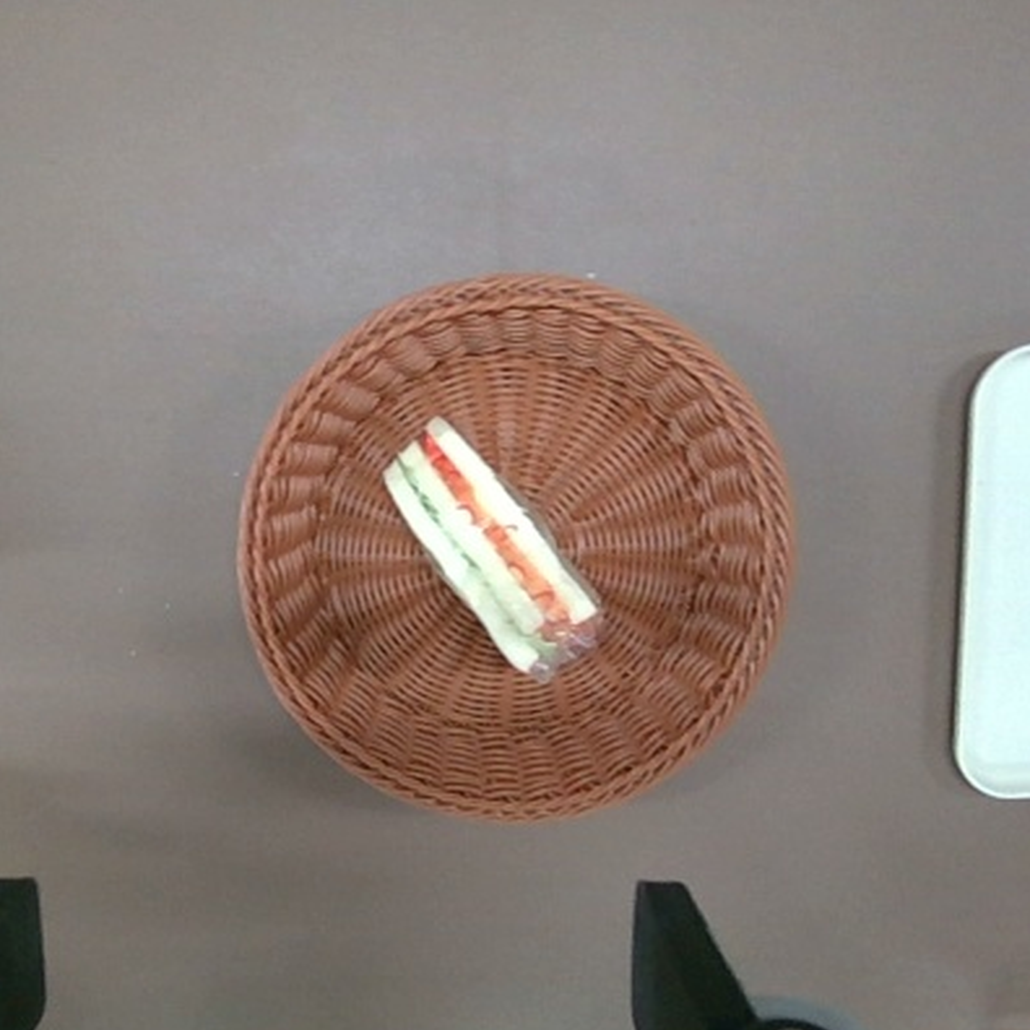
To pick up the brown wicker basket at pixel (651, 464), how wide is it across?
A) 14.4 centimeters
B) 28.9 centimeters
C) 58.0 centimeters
B)

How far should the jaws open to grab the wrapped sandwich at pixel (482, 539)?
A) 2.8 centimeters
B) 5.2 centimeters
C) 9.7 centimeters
B)

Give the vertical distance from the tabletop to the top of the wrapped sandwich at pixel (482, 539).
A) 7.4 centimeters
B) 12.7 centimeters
B)

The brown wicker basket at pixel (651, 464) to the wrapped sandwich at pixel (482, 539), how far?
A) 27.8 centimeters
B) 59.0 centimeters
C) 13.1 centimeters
C)

